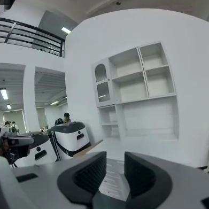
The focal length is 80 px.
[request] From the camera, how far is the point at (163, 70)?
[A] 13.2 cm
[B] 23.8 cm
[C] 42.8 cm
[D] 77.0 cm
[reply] D
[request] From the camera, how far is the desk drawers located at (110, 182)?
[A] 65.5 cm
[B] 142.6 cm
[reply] A
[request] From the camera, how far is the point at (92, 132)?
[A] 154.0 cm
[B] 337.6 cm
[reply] A
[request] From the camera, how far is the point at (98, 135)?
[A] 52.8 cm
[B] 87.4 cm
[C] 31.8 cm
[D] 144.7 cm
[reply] D
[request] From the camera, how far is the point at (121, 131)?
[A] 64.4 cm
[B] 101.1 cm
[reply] B
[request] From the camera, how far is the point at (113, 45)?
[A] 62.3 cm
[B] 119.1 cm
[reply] B
